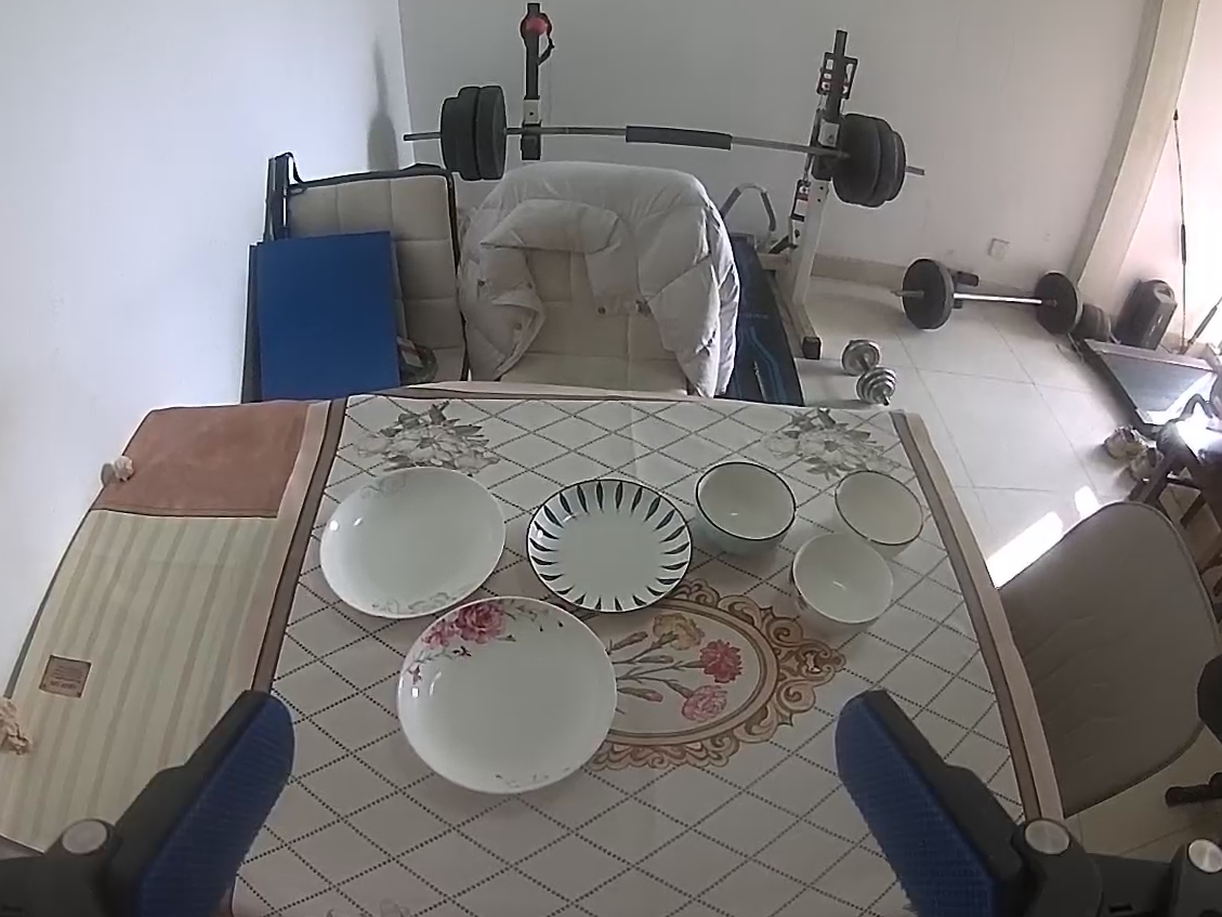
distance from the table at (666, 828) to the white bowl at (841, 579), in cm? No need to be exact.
35 cm
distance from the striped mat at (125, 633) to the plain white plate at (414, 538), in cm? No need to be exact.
39 cm
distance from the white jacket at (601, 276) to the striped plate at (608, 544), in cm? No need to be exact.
78 cm
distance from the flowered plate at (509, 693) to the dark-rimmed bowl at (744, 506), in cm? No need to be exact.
36 cm
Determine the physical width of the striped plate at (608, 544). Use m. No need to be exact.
0.19 m
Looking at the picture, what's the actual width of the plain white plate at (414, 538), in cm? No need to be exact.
22 cm
